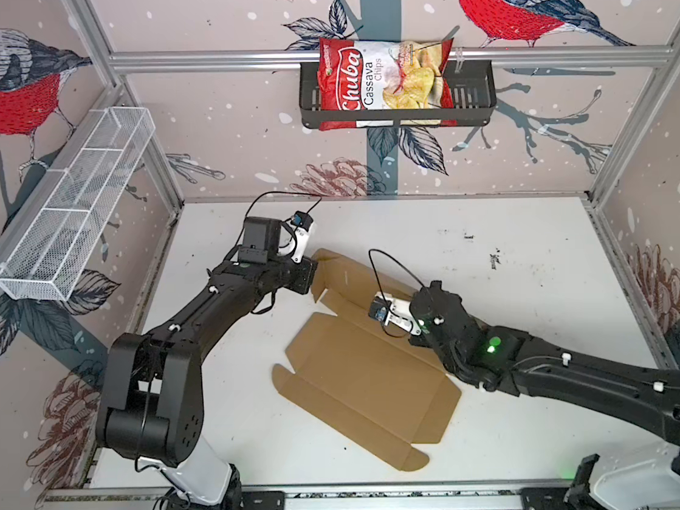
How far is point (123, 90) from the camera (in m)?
0.976
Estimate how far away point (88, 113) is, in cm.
89.8
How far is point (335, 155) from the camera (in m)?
1.178
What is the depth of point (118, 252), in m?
1.013
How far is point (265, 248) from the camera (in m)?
0.731
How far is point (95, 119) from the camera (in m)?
0.884
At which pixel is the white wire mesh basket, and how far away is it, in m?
(51, 261), 0.710 m
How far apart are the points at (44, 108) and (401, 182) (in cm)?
82.0
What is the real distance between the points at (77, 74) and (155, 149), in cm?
27.3
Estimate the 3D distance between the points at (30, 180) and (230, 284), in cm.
43.7
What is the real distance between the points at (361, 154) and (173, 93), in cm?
47.3
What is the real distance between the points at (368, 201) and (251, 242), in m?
0.585
